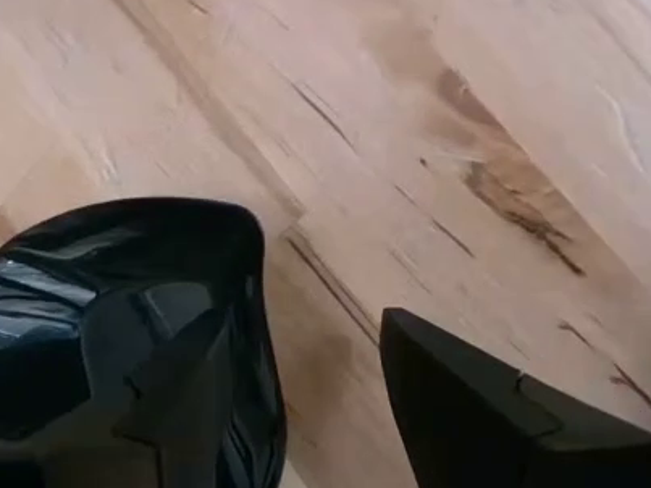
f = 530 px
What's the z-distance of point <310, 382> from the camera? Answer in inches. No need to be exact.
Point <310, 382> sits about 5 inches away.

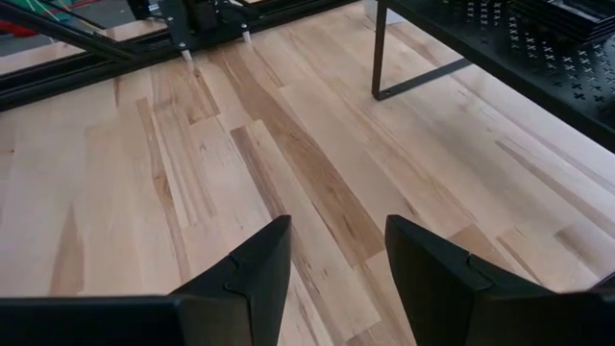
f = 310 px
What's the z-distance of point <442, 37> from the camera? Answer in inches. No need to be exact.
Point <442, 37> sits about 11 inches away.

